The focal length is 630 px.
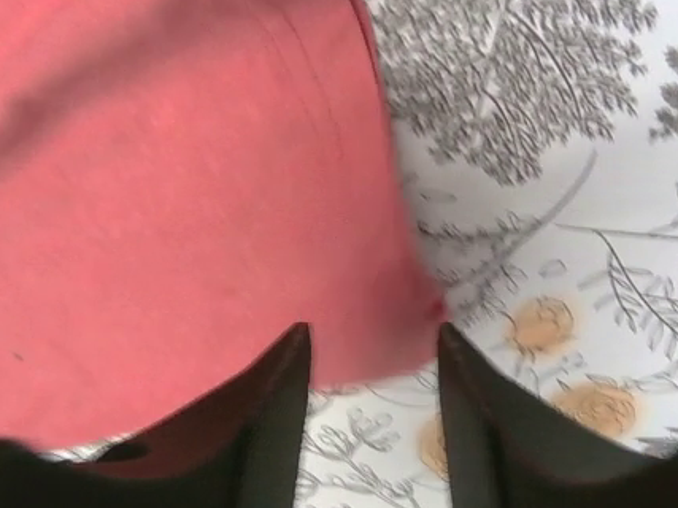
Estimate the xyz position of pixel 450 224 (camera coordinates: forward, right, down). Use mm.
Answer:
(170, 31, -8)

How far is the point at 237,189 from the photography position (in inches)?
6.85

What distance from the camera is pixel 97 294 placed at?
0.20 metres

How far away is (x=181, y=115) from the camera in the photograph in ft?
0.54

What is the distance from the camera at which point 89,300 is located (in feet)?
0.67

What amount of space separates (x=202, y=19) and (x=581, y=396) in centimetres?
15.4

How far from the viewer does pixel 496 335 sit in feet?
0.61

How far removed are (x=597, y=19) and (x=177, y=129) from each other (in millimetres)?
108

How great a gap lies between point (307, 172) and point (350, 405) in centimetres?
8.6

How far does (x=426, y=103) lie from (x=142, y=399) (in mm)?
145

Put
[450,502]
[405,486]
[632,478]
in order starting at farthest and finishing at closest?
[405,486]
[450,502]
[632,478]

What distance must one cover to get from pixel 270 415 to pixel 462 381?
0.03 metres

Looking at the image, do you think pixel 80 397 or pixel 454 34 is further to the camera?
pixel 80 397

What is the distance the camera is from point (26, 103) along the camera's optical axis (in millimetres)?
166

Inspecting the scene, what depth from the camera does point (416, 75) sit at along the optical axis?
0.15 meters

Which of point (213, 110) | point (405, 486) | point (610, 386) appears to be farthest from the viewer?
point (405, 486)

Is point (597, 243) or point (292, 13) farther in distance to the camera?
point (597, 243)

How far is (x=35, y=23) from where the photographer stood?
0.520 ft

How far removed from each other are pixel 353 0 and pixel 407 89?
0.081ft

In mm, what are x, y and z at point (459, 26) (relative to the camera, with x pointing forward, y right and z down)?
(144, 28, -53)

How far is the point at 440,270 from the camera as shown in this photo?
178 mm

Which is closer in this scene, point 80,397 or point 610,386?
point 610,386

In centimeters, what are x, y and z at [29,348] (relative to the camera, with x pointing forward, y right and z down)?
(22.1, -10.6, 3.3)
